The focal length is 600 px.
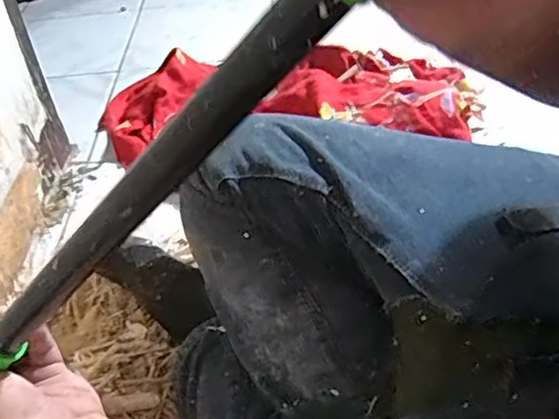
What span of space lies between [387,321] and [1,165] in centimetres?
53.1

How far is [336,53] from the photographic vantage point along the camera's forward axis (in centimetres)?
102.9

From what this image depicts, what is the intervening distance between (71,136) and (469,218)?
72.9 centimetres

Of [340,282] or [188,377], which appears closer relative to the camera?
[340,282]

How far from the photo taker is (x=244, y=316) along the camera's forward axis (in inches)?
19.32

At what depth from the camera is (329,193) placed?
47.2 centimetres

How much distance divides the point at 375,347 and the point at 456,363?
6.7 centimetres

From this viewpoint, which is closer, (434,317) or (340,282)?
(434,317)

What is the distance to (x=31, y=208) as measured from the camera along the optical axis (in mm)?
806

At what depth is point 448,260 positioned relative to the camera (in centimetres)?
43.5

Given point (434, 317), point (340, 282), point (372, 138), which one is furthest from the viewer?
point (372, 138)

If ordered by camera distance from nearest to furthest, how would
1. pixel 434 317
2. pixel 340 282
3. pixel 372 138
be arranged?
pixel 434 317, pixel 340 282, pixel 372 138

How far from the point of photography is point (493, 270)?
427 millimetres

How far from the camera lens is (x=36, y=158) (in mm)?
827

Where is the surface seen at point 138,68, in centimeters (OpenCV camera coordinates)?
(-27.7, -27.3, 116.9)

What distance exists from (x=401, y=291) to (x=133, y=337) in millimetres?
323

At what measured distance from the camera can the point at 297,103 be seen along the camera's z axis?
93.8cm

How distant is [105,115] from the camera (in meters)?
1.02

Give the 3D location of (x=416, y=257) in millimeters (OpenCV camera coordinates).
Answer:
(98, 36, 437)

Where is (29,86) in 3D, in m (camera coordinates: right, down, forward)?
(-0.351, -0.170, 0.826)

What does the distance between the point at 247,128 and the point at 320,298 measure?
0.550 ft
